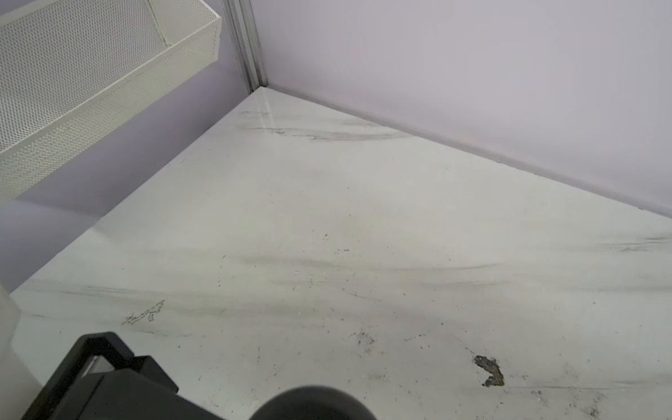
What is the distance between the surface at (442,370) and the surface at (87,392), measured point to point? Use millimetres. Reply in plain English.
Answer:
308 mm
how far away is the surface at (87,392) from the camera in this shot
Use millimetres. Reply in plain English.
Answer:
Somewhere near 128 mm.
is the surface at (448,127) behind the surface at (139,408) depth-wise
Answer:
Yep
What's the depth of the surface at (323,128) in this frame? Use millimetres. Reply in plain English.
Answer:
It's roughly 625 mm from the lens.
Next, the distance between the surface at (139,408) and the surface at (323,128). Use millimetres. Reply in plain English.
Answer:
Estimated: 536 mm.
